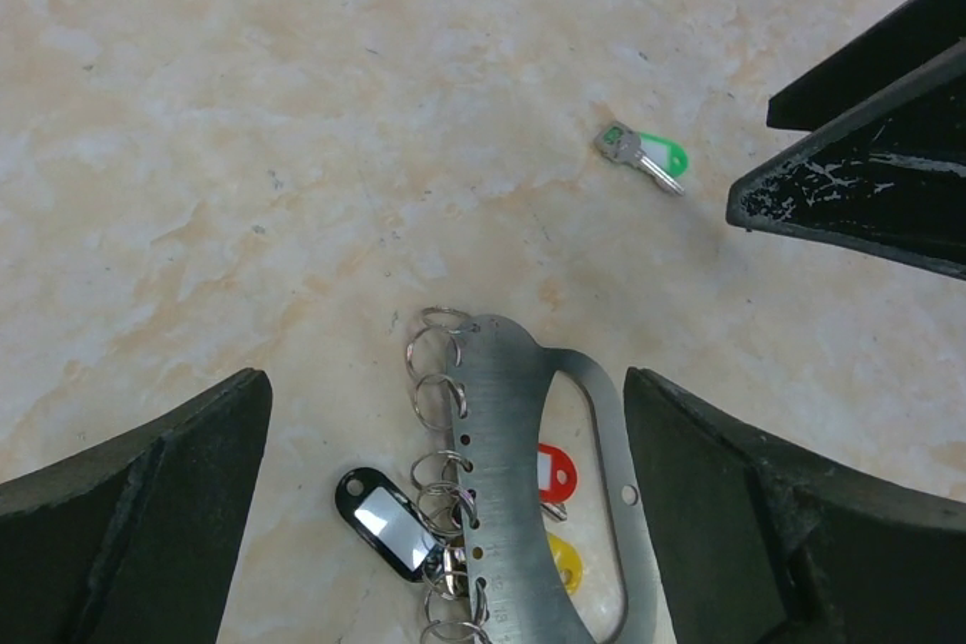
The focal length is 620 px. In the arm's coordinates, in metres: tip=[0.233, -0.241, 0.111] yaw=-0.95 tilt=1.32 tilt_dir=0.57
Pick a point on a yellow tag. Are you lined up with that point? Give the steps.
Yellow tag: pixel (564, 563)
Spot straight below the gripper: (392, 463)
Error right in the image ≈ 0.067 m
Error up in the image ≈ -0.035 m
Image right, in the arm's axes = (cos(yaw), sin(yaw)) = (cos(-0.95), sin(-0.95)) = (0.582, -0.813)
Image up, in the arm's axes = (-sin(yaw), cos(yaw)) = (0.813, 0.582)
Move = error right * image right + error up * image up = 0.067 * (0.582, -0.813) + (-0.035) * (0.813, 0.582) = (0.011, -0.075) m
Target = tip + move = (0.233, -0.241) + (0.011, -0.075) = (0.244, -0.316) m
Distance to move = sqrt(0.011^2 + (-0.075)^2) = 0.076 m
Lined up (within 0.02 m)? 0.076 >= 0.02, so no
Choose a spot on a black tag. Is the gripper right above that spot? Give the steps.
Black tag: pixel (392, 526)
Spot straight below the gripper: (392, 463)
Error right in the image ≈ 0.001 m
Error up in the image ≈ -0.023 m
Image right, in the arm's axes = (cos(yaw), sin(yaw)) = (cos(-0.95), sin(-0.95)) = (0.582, -0.813)
Image up, in the arm's axes = (-sin(yaw), cos(yaw)) = (0.813, 0.582)
Move = error right * image right + error up * image up = 0.001 * (0.582, -0.813) + (-0.023) * (0.813, 0.582) = (-0.018, -0.014) m
Target = tip + move = (0.233, -0.241) + (-0.018, -0.014) = (0.215, -0.255) m
Distance to move = sqrt((-0.018)^2 + (-0.014)^2) = 0.023 m
Lined up (within 0.02 m)? 0.023 >= 0.02, so no
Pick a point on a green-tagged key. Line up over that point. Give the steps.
Green-tagged key: pixel (646, 156)
Spot straight below the gripper: (392, 463)
Error right in the image ≈ 0.126 m
Error up in the image ≈ 0.162 m
Image right, in the arm's axes = (cos(yaw), sin(yaw)) = (cos(-0.95), sin(-0.95)) = (0.582, -0.813)
Image up, in the arm's axes = (-sin(yaw), cos(yaw)) = (0.813, 0.582)
Move = error right * image right + error up * image up = 0.126 * (0.582, -0.813) + 0.162 * (0.813, 0.582) = (0.205, -0.008) m
Target = tip + move = (0.233, -0.241) + (0.205, -0.008) = (0.438, -0.249) m
Distance to move = sqrt(0.205^2 + (-0.008)^2) = 0.205 m
Lined up already (within 0.02 m)? 0.205 >= 0.02, so no
